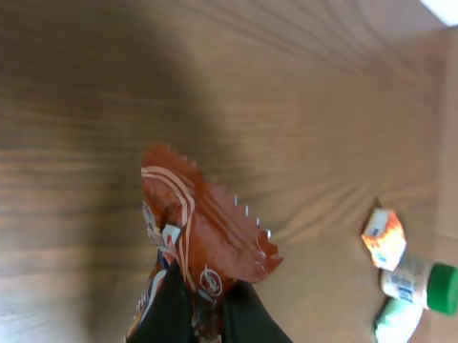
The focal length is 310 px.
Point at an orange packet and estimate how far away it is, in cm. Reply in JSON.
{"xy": [384, 239], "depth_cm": 41.1}
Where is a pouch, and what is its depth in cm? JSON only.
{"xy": [388, 322], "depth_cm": 47.1}
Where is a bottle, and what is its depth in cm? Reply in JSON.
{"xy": [424, 288], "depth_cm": 42.1}
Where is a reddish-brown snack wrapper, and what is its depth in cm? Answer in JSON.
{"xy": [202, 224], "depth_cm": 8.3}
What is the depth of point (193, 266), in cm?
8.0
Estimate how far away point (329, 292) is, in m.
0.379
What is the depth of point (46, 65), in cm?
17.1
